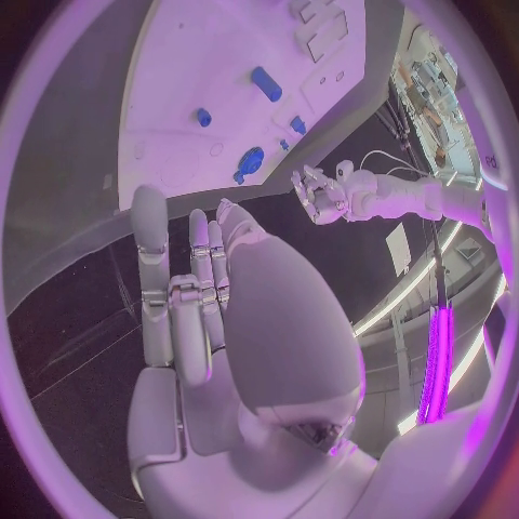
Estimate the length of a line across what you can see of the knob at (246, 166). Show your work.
Actual size: about 7.8 cm
Opposite edges: (234, 179), (262, 150)
Size in pixels = sqrt((262 - 234)^2 + (179 - 150)^2) = 40 px
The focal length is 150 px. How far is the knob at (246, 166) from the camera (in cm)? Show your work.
Depth = focal length * actual size / size in pixels = 150 * 7.8 / 40 = 29.2 cm
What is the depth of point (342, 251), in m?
0.970
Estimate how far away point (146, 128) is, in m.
0.104
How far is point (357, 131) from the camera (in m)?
0.497
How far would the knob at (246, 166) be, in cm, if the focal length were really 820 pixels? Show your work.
Depth = focal length * actual size / size in pixels = 820 * 7.8 / 40 = 159.9 cm
